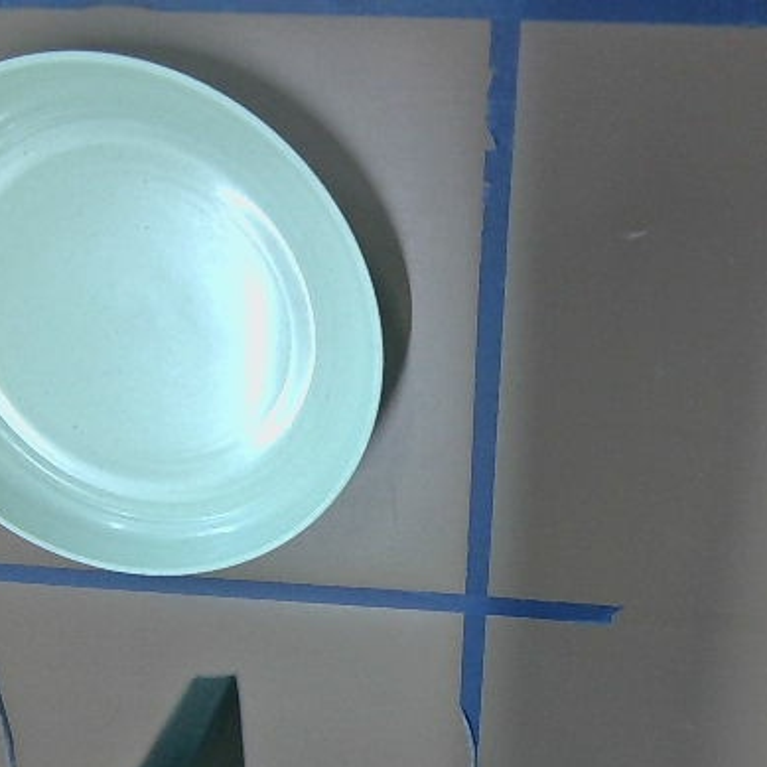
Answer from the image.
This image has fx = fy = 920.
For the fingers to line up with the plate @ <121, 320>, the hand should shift 14.4 centimeters left.
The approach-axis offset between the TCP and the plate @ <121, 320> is 21.1 centimeters.
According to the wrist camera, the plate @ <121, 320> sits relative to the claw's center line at 5.4 centimeters up.
